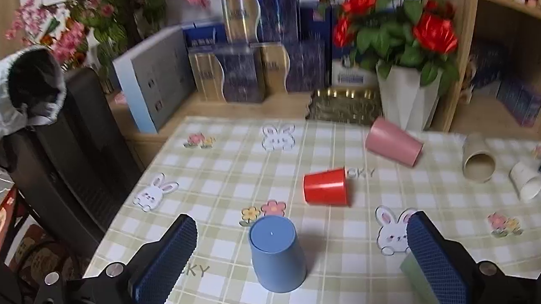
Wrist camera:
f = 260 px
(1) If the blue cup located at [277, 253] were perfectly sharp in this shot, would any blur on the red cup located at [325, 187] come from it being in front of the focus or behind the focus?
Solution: behind the focus
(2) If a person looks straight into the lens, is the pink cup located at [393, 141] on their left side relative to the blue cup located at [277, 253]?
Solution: yes
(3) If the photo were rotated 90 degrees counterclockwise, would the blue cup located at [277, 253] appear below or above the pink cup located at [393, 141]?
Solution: below
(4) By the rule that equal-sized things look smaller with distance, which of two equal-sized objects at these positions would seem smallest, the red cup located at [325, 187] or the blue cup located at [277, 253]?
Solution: the red cup
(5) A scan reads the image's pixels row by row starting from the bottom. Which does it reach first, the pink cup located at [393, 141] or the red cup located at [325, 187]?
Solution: the red cup
